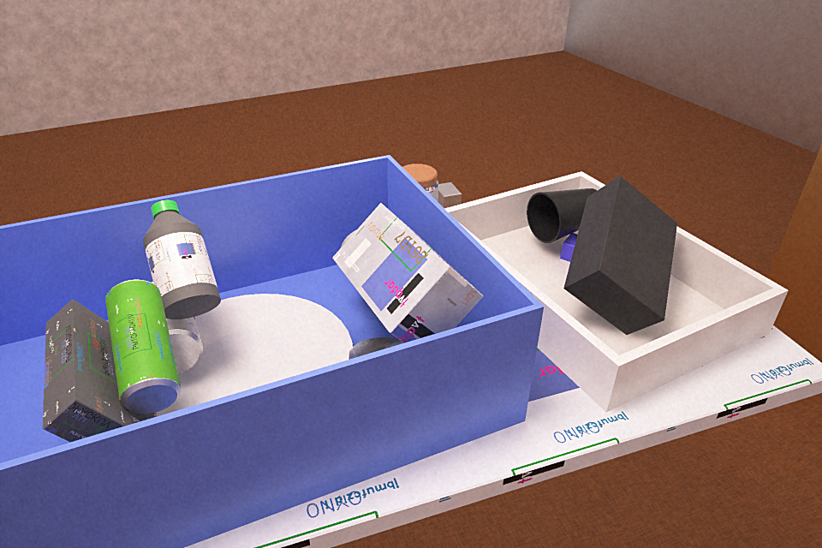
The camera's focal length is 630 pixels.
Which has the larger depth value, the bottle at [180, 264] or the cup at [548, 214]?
cup
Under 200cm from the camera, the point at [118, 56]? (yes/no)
no
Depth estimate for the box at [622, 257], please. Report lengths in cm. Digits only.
81.3
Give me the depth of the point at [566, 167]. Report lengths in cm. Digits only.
344.8
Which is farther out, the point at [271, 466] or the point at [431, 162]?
point at [431, 162]
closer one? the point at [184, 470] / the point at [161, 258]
point at [184, 470]
